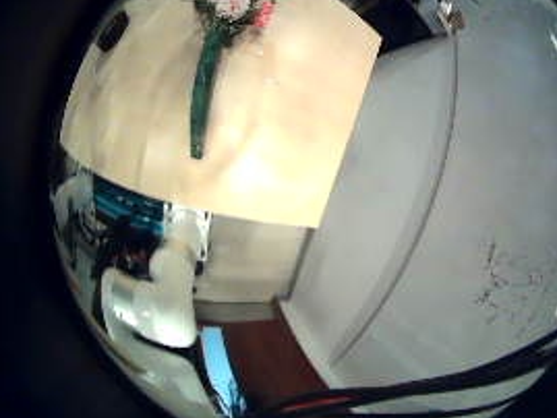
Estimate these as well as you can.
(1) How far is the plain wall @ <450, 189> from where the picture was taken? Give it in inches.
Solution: 14.4 in
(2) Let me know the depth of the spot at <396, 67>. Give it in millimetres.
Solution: 580 mm
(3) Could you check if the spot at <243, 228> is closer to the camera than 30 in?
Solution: no
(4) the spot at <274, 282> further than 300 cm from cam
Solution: no
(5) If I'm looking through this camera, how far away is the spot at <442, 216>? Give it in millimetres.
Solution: 402 mm
